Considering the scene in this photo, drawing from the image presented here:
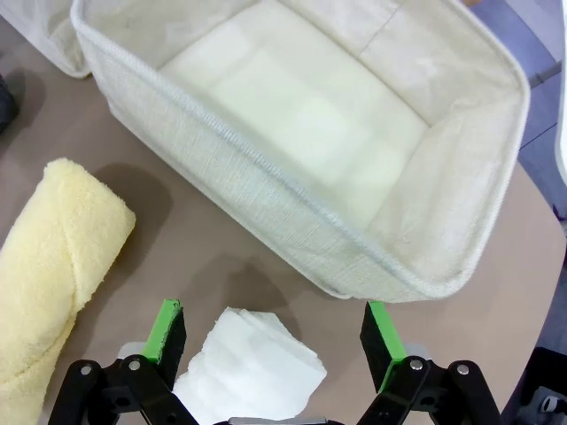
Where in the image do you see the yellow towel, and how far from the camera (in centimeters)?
[52,249], 16.0 centimeters

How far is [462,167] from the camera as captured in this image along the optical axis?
207 mm

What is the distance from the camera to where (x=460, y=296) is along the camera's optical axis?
283 millimetres

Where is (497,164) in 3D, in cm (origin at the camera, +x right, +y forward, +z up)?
(14.4, 18.3, 3.7)

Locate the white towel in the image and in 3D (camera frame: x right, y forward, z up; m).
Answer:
[247, 368], at (-0.022, 0.181, -0.091)

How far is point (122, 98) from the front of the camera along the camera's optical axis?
0.596ft

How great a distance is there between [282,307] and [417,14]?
0.919ft

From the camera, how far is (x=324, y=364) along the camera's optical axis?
0.249 m

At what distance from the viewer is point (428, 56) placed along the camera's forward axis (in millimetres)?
258

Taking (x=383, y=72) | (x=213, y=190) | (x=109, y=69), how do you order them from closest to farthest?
1. (x=109, y=69)
2. (x=213, y=190)
3. (x=383, y=72)

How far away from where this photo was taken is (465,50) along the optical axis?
0.747ft

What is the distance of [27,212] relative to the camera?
0.156 metres

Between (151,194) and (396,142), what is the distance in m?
0.225

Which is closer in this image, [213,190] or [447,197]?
[447,197]

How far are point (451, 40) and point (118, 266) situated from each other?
0.340m

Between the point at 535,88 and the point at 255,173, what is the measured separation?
6.706 ft

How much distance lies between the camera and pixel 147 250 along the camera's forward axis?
232 millimetres

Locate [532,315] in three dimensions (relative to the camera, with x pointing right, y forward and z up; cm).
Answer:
(31.1, 30.8, -12.0)

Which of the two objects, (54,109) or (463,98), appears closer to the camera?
(54,109)
